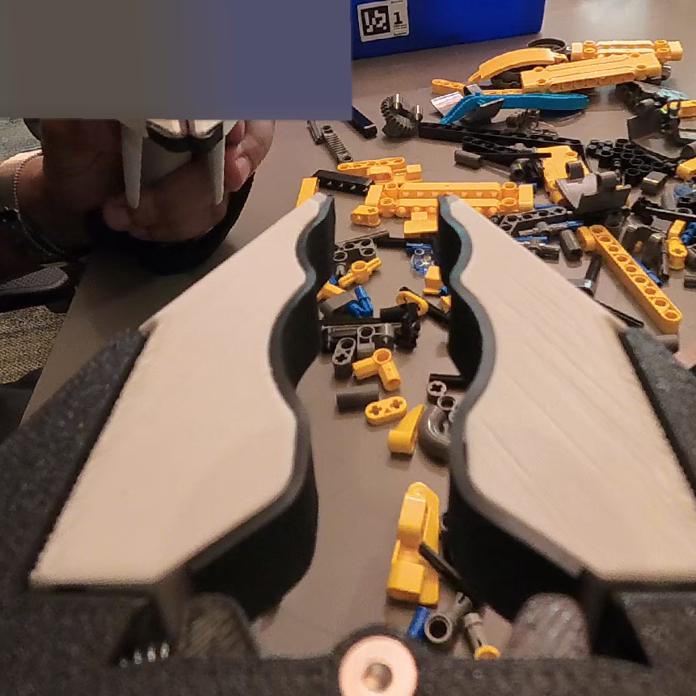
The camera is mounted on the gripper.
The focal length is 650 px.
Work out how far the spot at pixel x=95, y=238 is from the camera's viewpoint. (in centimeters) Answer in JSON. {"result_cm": 33.9}
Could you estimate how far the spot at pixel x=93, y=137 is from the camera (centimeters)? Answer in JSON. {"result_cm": 26.7}
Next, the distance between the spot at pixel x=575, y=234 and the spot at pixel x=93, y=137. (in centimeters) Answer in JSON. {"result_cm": 22.0}
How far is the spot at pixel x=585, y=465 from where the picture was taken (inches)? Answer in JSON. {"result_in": 3.0}
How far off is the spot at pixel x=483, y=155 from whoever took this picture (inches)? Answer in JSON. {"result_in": 14.4}
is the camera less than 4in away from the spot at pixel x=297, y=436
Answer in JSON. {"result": true}
